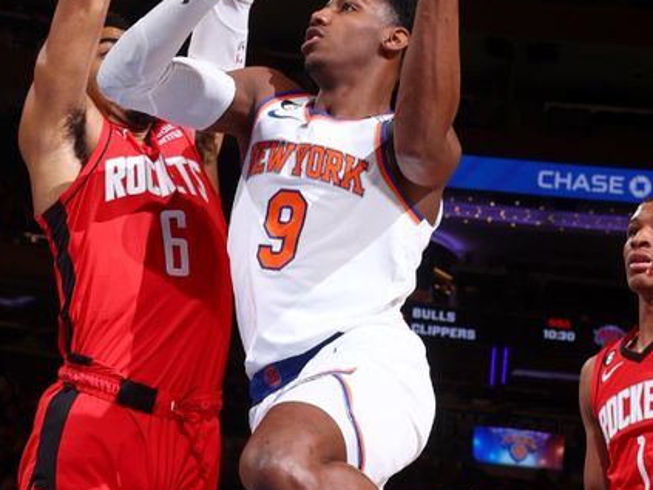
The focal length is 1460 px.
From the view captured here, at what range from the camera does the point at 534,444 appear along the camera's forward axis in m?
27.8

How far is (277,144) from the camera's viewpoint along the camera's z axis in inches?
191

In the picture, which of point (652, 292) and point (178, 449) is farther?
point (652, 292)

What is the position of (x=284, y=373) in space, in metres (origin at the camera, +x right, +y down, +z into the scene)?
(-0.13, 0.40, 4.62)

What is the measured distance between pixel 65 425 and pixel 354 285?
1.04 meters

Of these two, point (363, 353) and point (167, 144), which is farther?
point (167, 144)

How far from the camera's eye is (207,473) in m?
4.95

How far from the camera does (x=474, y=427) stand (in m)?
27.9

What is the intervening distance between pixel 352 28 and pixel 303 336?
3.60ft

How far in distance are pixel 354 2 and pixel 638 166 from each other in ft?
74.7

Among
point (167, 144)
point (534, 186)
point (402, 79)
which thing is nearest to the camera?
point (402, 79)

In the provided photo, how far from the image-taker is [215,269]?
5147 mm

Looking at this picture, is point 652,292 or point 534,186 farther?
point 534,186

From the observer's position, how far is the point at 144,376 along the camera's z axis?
16.0 feet

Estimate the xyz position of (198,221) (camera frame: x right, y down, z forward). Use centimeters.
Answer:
(-45, -8, 512)

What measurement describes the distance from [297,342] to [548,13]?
24660 mm

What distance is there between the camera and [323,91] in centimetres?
501

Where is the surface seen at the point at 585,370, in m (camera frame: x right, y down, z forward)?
(1.12, 0.54, 6.31)

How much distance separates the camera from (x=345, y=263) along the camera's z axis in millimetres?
4640

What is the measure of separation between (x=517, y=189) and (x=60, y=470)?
21915 millimetres

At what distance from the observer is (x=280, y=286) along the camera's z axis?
183 inches

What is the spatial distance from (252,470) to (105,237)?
1.30 m

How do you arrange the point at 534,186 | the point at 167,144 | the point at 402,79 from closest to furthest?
the point at 402,79
the point at 167,144
the point at 534,186
